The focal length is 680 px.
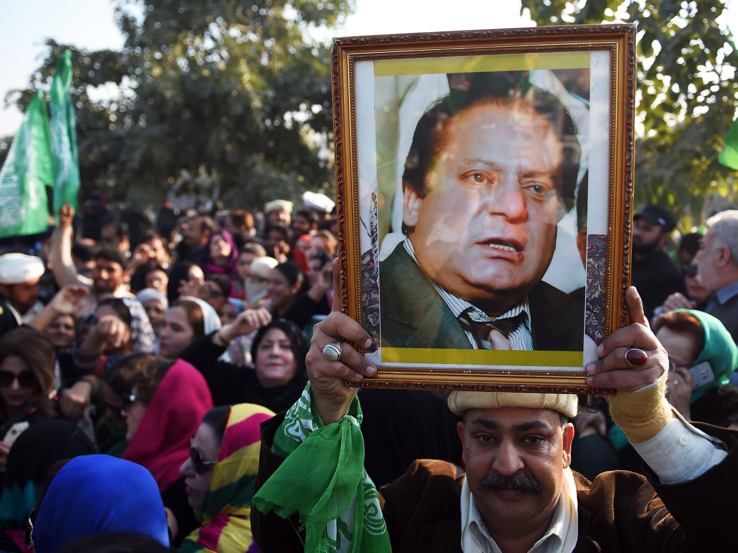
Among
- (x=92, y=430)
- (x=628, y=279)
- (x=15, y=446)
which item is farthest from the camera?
(x=92, y=430)

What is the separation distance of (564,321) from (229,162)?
699 inches

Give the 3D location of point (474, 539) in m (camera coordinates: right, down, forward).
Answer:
(0.33, 0.81, 2.09)

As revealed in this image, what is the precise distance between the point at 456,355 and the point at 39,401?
3250 mm

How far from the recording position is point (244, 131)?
18772 mm

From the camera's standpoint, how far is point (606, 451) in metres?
3.27

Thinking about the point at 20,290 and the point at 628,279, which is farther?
the point at 20,290

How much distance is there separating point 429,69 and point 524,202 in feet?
1.37

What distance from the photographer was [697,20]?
414 centimetres

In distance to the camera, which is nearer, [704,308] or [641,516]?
[641,516]

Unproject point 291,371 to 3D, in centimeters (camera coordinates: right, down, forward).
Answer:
(-47, 58, 422)

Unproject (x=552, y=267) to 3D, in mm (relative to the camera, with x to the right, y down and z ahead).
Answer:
(466, -23, 1712)

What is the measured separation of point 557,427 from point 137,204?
17188 mm

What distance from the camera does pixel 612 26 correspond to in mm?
1601

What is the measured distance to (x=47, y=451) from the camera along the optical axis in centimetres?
316

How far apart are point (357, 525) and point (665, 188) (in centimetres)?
442

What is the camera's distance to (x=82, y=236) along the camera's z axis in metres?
13.9

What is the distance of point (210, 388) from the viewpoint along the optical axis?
472 cm

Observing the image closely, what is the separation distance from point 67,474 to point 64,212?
5138 millimetres

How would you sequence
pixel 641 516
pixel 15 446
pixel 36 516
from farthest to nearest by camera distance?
pixel 15 446 > pixel 36 516 > pixel 641 516

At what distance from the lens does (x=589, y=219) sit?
167 cm

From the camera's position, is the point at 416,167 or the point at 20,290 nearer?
the point at 416,167

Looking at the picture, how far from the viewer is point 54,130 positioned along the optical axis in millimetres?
7697
